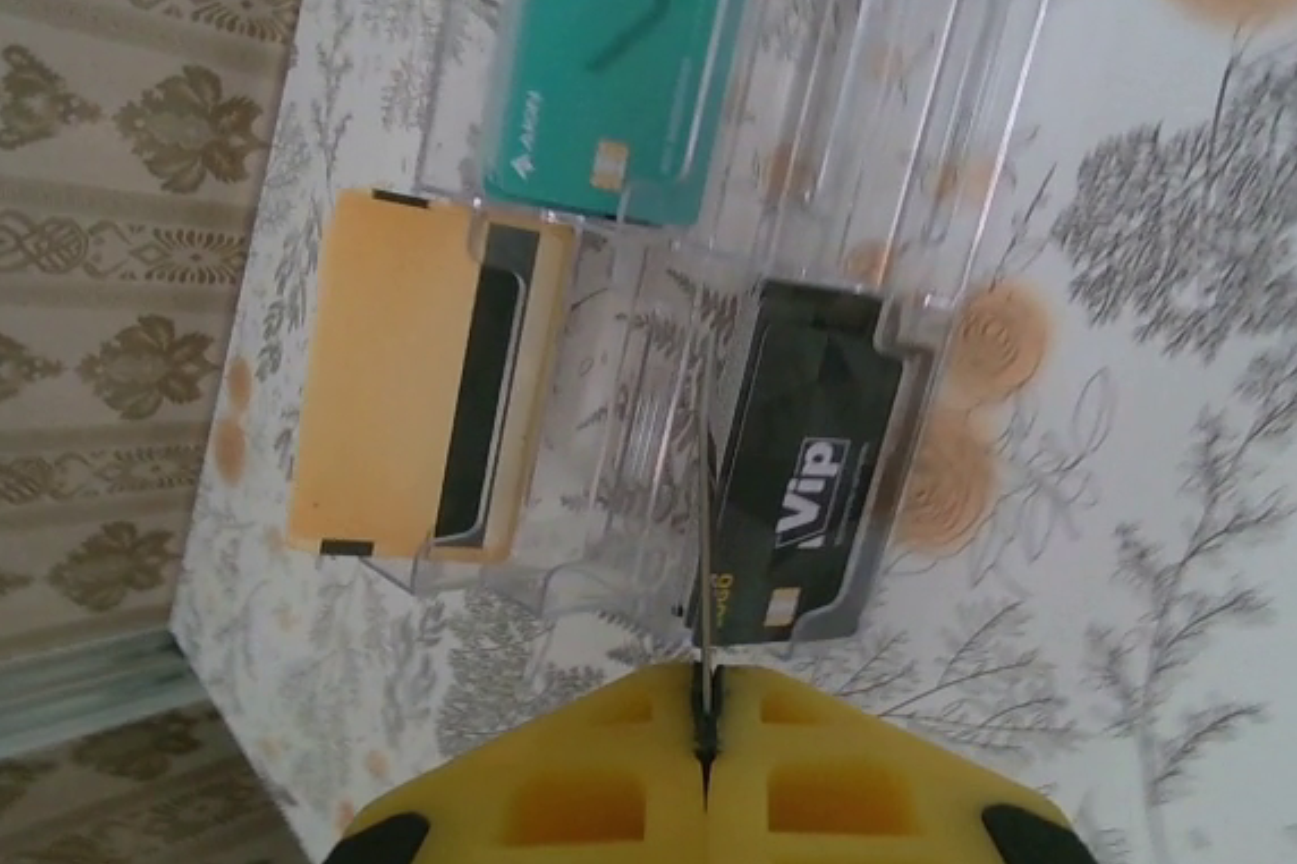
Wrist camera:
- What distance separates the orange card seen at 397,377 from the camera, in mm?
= 213
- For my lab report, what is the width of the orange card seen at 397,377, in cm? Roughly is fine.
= 6
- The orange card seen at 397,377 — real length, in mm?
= 91
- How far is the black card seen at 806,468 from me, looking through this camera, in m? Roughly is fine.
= 0.22
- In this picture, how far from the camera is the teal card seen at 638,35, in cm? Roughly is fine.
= 20
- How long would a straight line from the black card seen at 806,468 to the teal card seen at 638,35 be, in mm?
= 111
